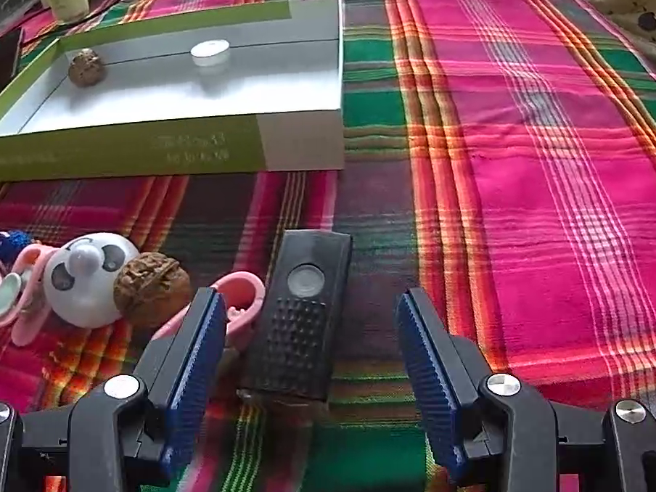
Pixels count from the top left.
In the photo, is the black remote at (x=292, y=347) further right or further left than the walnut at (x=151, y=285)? Right
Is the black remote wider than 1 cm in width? Yes
